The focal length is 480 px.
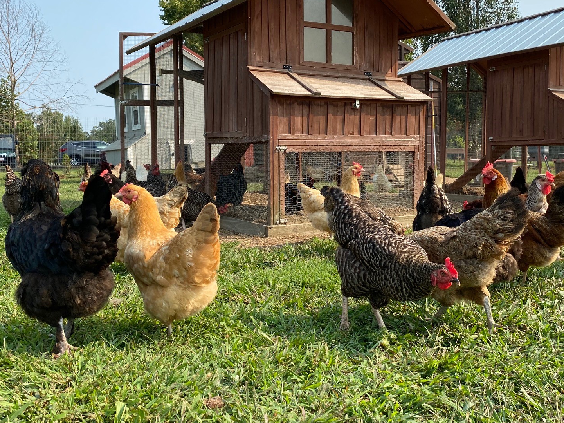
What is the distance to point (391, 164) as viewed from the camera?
30.9 feet

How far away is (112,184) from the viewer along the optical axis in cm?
774

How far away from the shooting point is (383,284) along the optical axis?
3.55m

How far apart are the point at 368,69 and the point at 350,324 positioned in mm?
6268

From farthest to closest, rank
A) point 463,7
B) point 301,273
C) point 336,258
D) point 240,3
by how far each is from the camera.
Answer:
point 463,7 → point 240,3 → point 301,273 → point 336,258

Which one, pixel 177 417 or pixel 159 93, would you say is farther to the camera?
pixel 159 93

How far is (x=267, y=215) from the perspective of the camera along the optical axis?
28.3ft

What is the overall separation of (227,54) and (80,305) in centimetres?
633

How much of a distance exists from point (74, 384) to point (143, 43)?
27.5ft

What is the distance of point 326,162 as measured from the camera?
8.44 metres

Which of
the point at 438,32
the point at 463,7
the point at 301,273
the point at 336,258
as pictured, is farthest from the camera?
the point at 463,7

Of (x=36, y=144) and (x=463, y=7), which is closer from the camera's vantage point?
(x=36, y=144)

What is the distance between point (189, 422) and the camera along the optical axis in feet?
8.53

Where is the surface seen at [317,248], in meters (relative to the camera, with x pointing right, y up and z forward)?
(0.49, -0.49, 6.53)

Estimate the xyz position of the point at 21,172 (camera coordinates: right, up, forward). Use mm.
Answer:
(-2188, 336, 4231)

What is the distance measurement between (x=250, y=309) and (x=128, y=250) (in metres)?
1.10

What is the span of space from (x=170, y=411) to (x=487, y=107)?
11.2m

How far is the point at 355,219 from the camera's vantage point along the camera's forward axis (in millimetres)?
3878

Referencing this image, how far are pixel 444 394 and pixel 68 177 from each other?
2142 centimetres

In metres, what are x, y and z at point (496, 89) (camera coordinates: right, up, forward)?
(5.21, 2.96, 11.25)

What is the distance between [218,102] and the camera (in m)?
9.16

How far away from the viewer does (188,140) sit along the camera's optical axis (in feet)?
70.8

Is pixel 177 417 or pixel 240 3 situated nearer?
pixel 177 417
